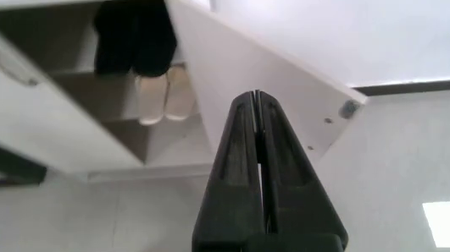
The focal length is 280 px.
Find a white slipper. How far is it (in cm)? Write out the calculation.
Pixel: (150, 86)
Endpoints: (138, 101), (165, 99)
Apparent size = √((165 − 138)² + (101 − 99)²) = 27 px
True size ≈ 8.4 cm
Depth = focal length × true size / apparent size = 280 × 8.4 / 27 = 87.1 cm
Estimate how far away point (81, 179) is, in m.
1.179
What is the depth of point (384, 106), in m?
1.126
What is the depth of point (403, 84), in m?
1.098
